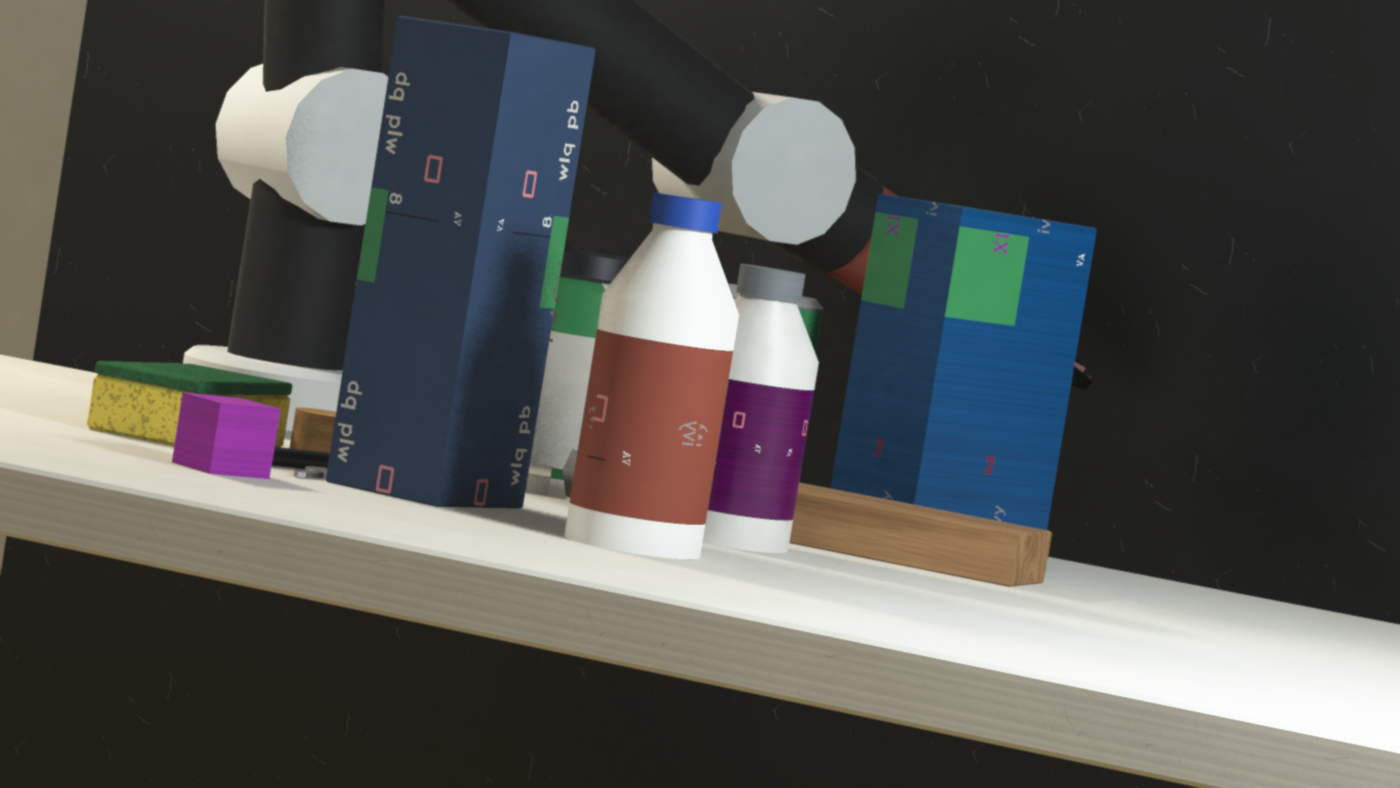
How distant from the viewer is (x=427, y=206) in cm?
184.9

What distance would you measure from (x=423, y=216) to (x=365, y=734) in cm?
81.8

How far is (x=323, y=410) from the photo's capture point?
198.9 cm

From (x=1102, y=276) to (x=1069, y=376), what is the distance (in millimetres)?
415

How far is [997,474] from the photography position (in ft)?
6.585

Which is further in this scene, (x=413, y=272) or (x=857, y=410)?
(x=857, y=410)

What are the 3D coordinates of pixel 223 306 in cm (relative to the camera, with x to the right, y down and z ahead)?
(-30.4, -5.6, 264.6)

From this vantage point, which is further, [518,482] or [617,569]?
[518,482]

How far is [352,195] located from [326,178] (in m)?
0.017

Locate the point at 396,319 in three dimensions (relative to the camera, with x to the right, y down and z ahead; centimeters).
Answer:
(-13.6, -3.3, 185.5)

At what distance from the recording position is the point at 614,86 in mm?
2169

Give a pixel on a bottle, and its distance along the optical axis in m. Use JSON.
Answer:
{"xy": [656, 391], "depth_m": 1.770}

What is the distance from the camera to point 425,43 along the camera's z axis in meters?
1.852

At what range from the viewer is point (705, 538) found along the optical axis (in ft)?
6.140

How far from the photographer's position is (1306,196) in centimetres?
239.0

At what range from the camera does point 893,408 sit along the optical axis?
199.3cm

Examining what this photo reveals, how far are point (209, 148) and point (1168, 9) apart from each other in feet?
2.082

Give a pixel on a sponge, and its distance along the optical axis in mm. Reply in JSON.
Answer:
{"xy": [158, 397], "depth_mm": 1929}

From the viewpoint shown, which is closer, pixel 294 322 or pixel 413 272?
pixel 413 272
